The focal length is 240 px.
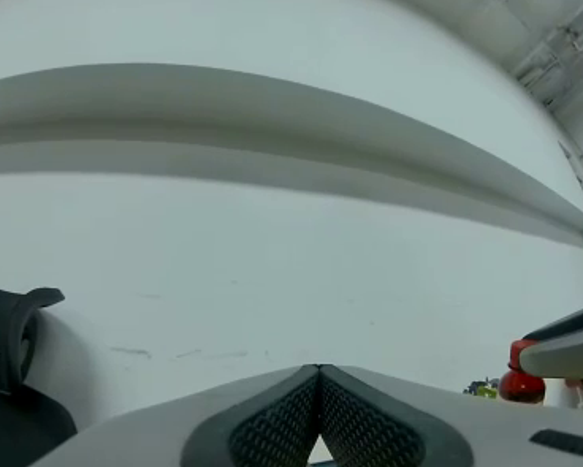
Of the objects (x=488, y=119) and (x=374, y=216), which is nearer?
(x=374, y=216)

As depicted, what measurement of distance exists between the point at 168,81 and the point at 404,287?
27.20 inches

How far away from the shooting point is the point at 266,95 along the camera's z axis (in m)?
0.48

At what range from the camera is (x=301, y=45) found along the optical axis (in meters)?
0.53

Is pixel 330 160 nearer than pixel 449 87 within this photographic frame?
Yes

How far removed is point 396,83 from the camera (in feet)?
1.86

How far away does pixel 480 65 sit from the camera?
1.11 meters

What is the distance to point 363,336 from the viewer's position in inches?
17.67

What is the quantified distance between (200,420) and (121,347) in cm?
41.3

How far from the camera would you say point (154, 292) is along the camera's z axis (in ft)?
1.30

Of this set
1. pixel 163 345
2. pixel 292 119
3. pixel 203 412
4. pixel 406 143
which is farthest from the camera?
pixel 406 143

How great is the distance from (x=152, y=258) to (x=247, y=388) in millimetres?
413

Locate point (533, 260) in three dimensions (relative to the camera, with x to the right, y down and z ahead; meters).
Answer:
(1.024, 0.105, 0.725)

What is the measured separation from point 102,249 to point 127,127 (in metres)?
0.31

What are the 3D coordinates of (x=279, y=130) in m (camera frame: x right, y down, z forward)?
(-0.032, -0.258, 0.577)

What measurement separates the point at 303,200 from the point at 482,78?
1366 mm

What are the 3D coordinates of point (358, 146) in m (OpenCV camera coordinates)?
(0.181, -0.242, 0.621)

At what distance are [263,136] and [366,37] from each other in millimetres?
539

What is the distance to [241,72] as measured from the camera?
42.6 centimetres

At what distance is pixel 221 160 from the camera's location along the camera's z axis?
53.2 cm

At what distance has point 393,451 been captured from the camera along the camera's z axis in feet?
0.18

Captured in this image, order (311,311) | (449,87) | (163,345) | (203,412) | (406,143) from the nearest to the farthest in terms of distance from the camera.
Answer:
(203,412) < (163,345) < (311,311) < (406,143) < (449,87)

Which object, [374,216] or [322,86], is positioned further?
[374,216]
